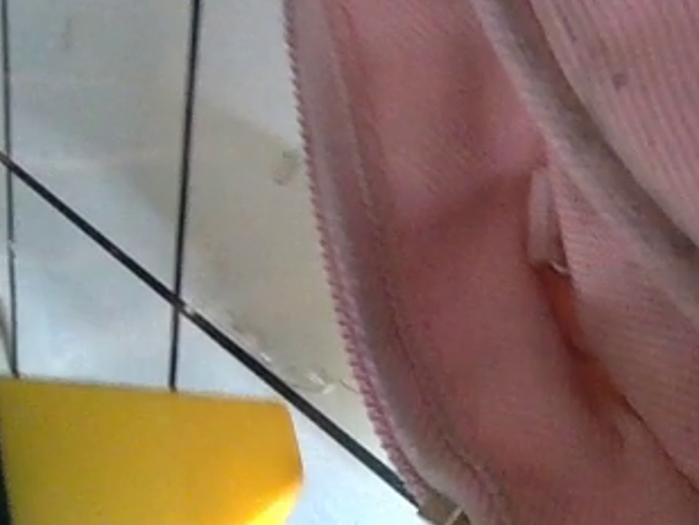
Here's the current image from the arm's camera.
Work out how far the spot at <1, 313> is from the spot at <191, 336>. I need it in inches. 5.0 in
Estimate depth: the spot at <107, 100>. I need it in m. 0.247 m
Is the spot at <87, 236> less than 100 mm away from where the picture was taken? nope
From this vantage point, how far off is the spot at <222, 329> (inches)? 8.9 in
